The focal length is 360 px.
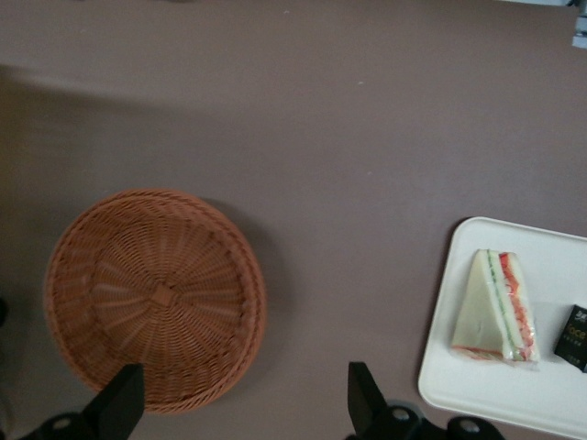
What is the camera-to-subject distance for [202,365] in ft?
1.59

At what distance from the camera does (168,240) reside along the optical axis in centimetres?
49.3

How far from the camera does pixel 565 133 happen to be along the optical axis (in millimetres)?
467

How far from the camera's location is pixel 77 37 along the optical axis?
1.660 feet

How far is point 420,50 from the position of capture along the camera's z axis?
18.75 inches

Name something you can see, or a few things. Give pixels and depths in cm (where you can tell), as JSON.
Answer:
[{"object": "small black packet", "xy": [574, 336]}, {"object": "round reddish-brown basket", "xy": [155, 294], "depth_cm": 49.7}, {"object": "sandwich", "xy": [495, 307], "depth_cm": 45.9}, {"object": "cream tray", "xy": [485, 385], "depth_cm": 48.3}]

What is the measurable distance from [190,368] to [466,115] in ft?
1.67

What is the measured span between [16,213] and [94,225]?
0.15 m

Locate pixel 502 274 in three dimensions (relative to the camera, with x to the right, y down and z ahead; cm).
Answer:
(27.2, 6.6, 46.8)

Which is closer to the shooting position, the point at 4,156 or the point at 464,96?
the point at 464,96

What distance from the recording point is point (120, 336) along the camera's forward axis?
0.50m

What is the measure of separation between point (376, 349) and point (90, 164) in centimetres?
48.5

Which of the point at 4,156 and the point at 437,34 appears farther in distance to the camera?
the point at 4,156

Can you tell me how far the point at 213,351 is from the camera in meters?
0.49

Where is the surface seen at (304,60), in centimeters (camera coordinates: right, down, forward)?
(1.1, -22.6, 48.7)

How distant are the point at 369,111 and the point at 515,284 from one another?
29.9 cm

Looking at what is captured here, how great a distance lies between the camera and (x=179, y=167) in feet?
1.65

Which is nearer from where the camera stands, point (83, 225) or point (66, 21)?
point (83, 225)
